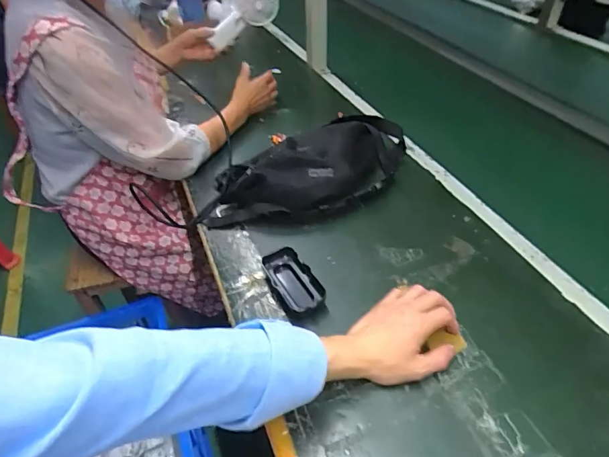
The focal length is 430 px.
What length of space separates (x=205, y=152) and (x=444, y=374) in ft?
1.71

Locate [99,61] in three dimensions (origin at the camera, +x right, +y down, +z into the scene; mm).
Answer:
(-291, -237, 611)

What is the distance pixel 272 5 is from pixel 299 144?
330 mm

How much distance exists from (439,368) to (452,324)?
2.22 inches

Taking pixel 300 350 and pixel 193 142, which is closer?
pixel 300 350

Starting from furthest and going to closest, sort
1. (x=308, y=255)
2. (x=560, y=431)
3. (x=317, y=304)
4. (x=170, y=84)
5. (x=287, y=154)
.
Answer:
(x=170, y=84) > (x=287, y=154) > (x=308, y=255) > (x=317, y=304) > (x=560, y=431)

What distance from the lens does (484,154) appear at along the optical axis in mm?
1111

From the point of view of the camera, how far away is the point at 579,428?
43.4cm

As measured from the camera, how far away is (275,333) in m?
0.42

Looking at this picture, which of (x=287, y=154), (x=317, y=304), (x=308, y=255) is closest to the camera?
(x=317, y=304)

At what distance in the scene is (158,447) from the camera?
3.368 feet

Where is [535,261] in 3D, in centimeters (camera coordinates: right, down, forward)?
(32.8, 4.6, 61.3)

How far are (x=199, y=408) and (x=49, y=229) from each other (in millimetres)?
1708

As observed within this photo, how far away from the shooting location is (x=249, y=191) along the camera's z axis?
27.78 inches

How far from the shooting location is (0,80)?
0.65 m

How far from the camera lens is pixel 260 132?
2.873ft

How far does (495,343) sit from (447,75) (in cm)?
78.6

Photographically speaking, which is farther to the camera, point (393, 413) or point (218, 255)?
point (218, 255)

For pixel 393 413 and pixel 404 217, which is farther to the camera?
pixel 404 217

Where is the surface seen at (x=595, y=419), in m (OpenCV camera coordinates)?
(0.295, 0.194, 0.438)

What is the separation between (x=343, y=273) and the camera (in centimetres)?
61.6

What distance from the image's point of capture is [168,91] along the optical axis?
0.96 m

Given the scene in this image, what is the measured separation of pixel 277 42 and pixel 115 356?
103.7 cm
